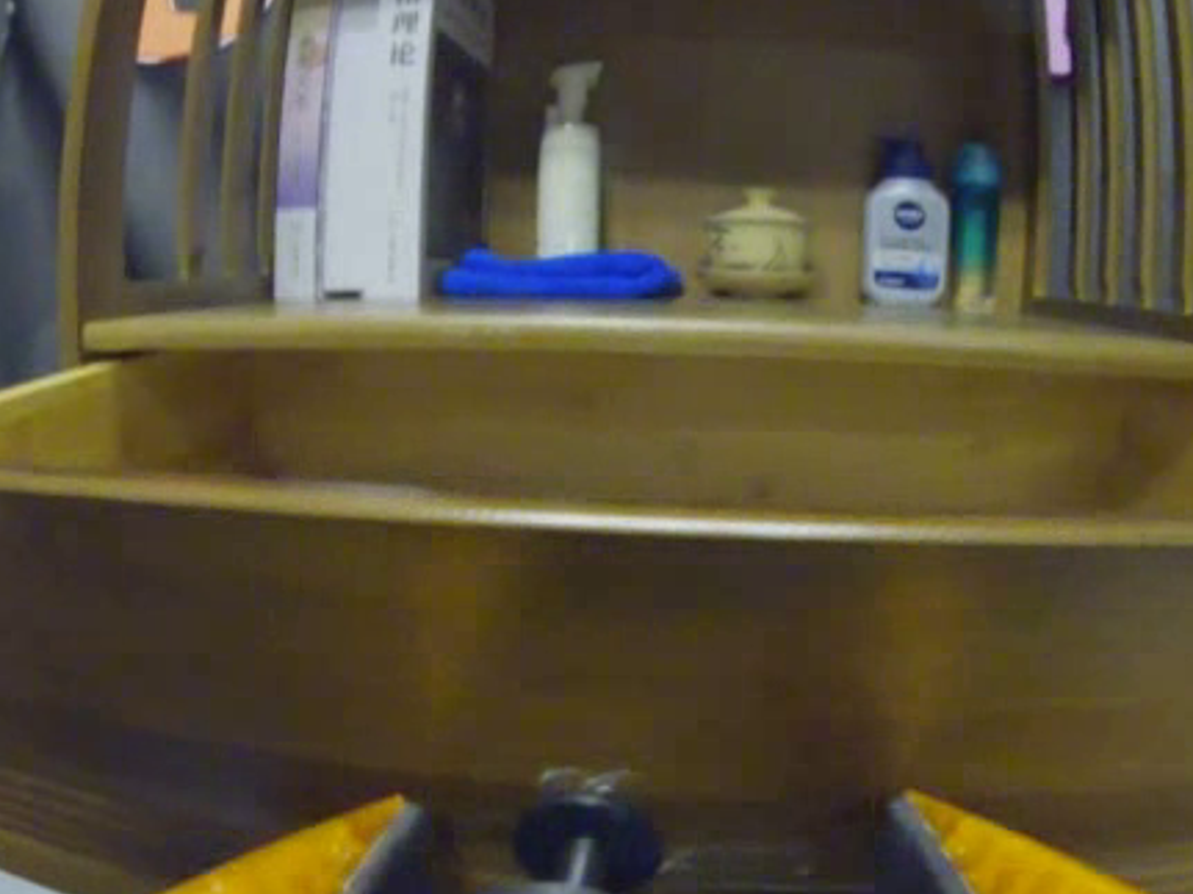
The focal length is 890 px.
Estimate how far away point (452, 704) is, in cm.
14.2
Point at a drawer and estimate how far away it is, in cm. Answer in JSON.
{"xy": [203, 596], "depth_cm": 13.9}
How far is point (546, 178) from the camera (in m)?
0.604
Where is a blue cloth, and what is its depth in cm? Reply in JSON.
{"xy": [599, 278], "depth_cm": 51.9}
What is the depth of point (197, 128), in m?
0.403
